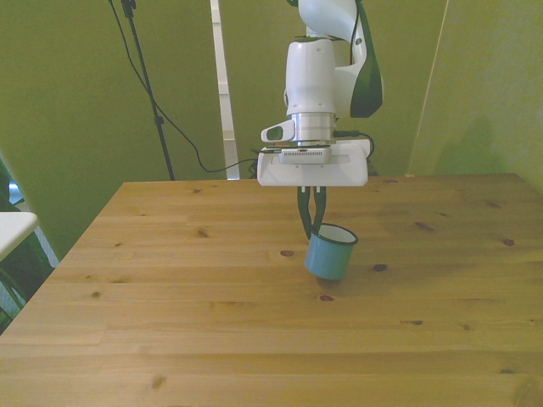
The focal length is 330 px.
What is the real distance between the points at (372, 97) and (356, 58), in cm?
10.1
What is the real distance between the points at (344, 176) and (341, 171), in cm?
1.1
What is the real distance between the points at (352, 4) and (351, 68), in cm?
15.4
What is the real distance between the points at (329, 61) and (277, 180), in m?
0.219
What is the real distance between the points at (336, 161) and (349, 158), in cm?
2.2
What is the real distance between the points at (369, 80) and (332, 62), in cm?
8.7
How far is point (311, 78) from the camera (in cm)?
54.6
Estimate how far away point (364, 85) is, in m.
0.602
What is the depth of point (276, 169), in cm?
61.1
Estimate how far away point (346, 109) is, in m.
0.634
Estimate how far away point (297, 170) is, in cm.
60.0
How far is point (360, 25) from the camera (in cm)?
65.8
